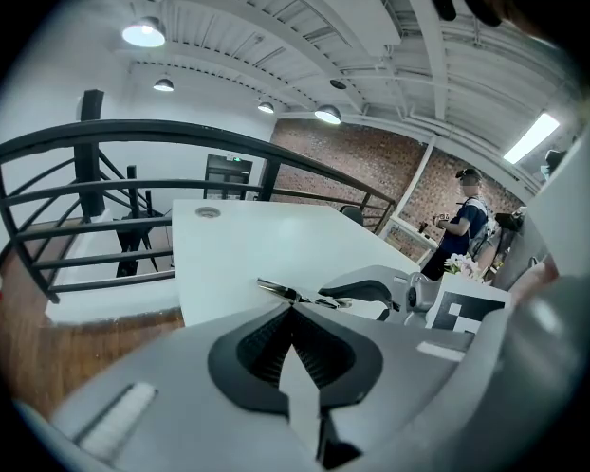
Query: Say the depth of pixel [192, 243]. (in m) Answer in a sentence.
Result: The camera sees pixel [192, 243] at a depth of 0.243 meters.
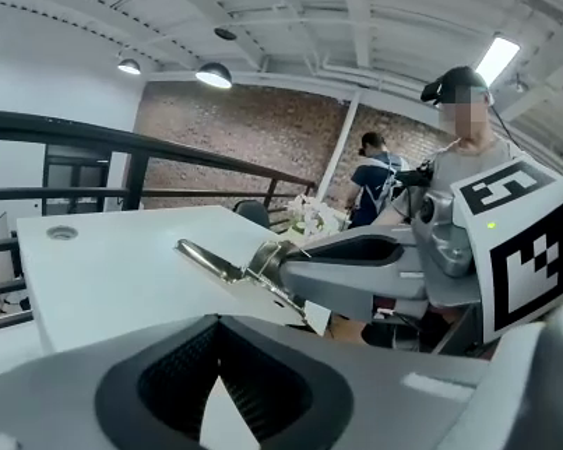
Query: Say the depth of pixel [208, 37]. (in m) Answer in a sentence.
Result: The camera sees pixel [208, 37] at a depth of 2.885 meters.
